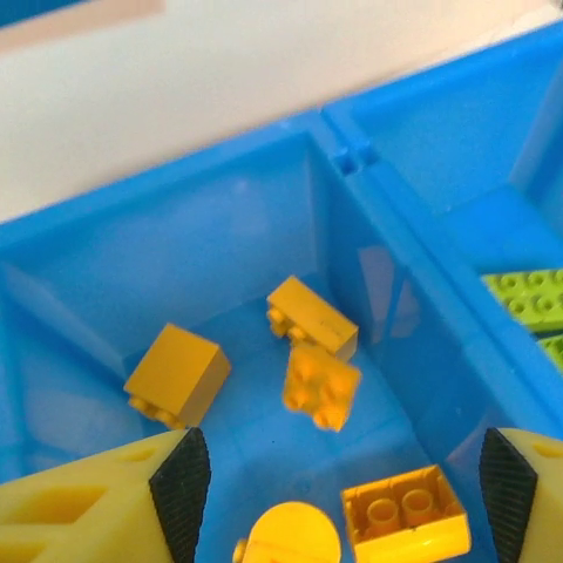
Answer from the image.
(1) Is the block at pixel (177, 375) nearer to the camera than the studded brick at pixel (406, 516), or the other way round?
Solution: It's the studded brick.
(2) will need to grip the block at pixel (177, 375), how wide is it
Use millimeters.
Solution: I'd say 42 mm.
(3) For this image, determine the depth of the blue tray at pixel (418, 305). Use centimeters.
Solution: 17.0 cm or so.
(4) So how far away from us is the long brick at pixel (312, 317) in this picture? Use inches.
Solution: It's roughly 9.4 in from the lens.
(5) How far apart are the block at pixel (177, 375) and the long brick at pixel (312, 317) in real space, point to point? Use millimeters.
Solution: Approximately 72 mm.
